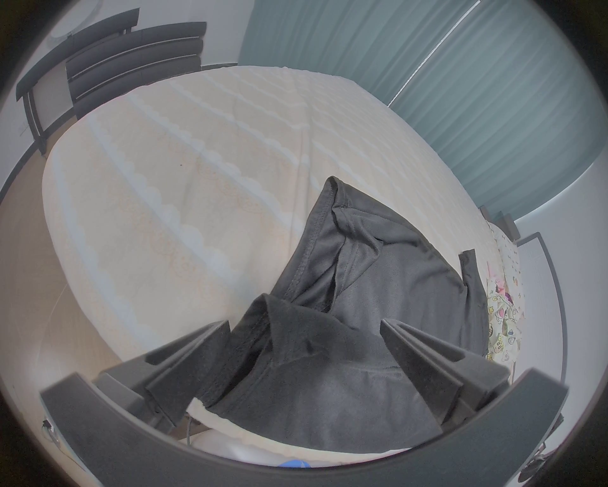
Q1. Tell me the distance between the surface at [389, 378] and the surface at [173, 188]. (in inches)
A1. About 10.4 in, straight-line.

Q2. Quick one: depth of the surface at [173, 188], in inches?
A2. It's about 4.8 in away.

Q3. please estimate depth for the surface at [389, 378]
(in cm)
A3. Maybe 11.4 cm.

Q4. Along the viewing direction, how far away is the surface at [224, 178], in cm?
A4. 14.8 cm from the camera.

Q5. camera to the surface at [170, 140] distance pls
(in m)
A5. Roughly 0.139 m.

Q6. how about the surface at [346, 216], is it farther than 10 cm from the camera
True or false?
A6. True.

